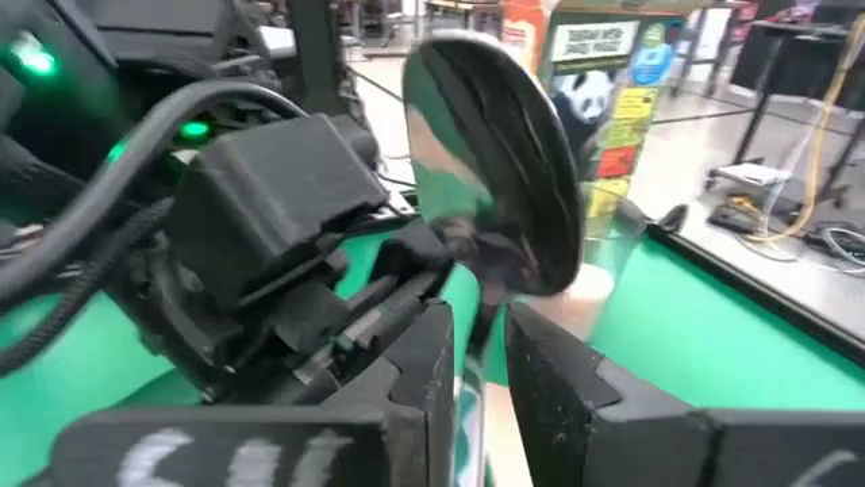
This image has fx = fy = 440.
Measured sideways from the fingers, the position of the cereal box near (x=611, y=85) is 15.7 cm right.
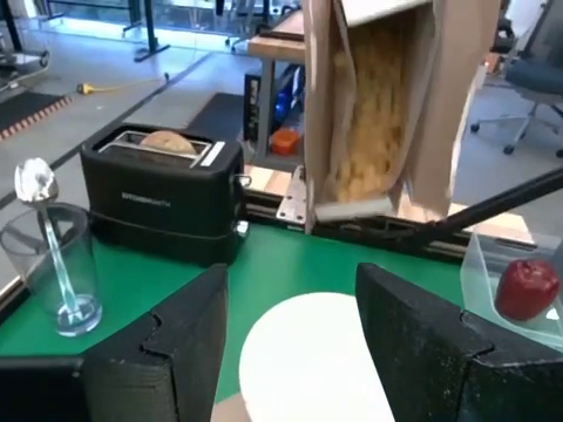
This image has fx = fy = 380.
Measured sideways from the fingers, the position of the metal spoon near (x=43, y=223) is 25.4 cm left.
